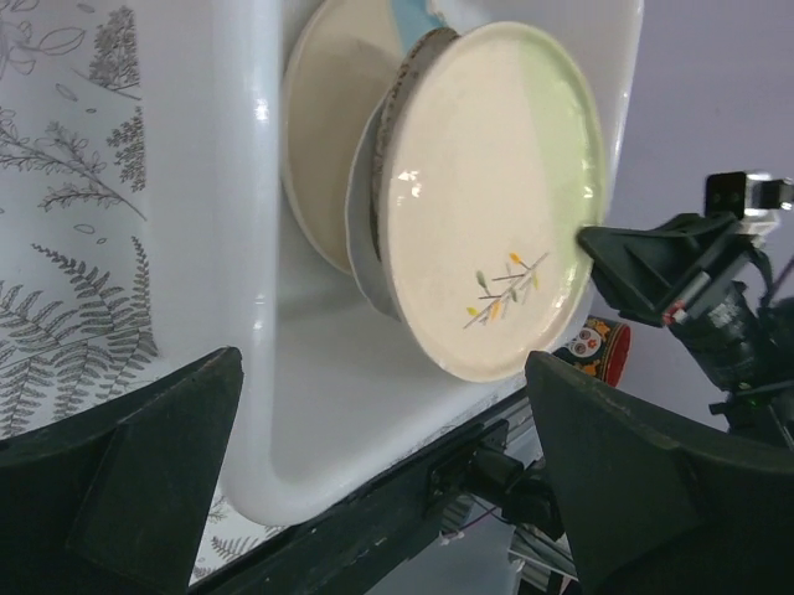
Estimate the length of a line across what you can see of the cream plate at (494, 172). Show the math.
Physical span ≈ 19.4 cm
Opposite edges: (451, 372), (531, 28)
Span in the image = √((531 − 451)² + (372 − 28)²) = 353 px
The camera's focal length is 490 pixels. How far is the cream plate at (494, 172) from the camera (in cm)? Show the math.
Distance = focal length × physical span / span in the image = 490 × 19.4 / 353 = 26.9 cm
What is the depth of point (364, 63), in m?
0.323
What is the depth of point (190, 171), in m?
0.257
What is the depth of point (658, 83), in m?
0.684
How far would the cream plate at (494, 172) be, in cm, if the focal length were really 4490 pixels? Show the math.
Distance = focal length × physical span / span in the image = 4490 × 19.4 / 353 = 246.8 cm
